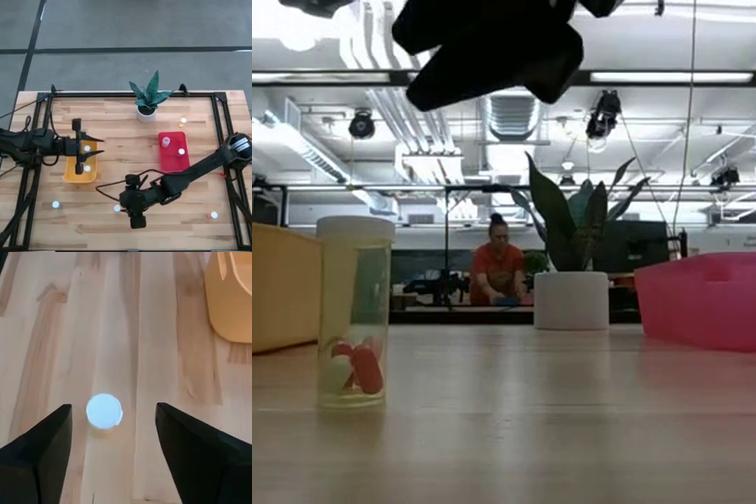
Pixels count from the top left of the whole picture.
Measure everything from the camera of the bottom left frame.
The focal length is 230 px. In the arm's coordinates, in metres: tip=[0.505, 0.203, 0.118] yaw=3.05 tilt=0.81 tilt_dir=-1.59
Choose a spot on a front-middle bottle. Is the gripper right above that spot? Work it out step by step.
Front-middle bottle: at (103, 411)
Going straight down, the gripper lands at: (118, 450)
Error right in the image ~ -0.011 m
Error up in the image ~ 0.019 m
Image right, in the arm's axes = (cos(yaw), sin(yaw)) = (cos(3.05), sin(3.05)) = (-0.996, 0.091)
Image up, in the arm's axes = (-sin(yaw), cos(yaw)) = (-0.091, -0.996)
Move = error right * image right + error up * image up = -0.011 * (-0.996, 0.091) + 0.019 * (-0.091, -0.996) = (0.009, -0.020) m
New position = tip + move = (0.505, 0.203) + (0.009, -0.020) = (0.514, 0.183) m
Length of the move = sqrt(0.009**2 + (-0.020)**2) = 0.022 m
Lined up (within 0.02 m)? 0.022 >= 0.02, so no
